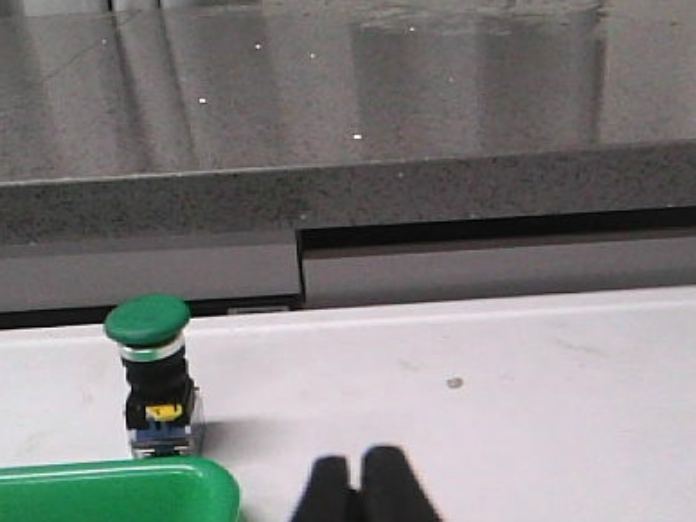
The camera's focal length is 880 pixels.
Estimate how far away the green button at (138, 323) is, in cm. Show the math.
True span: about 3.8 cm
Edge pixels: (108, 334), (188, 307)
Span in the image = sqrt((188 - 108)^2 + (334 - 307)^2) = 84 px
Depth = focal length * true span / span in the image = 880 * 3.8 / 84 = 39.8 cm
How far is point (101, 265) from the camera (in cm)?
55.3
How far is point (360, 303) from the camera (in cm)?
57.2
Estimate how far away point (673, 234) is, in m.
0.556
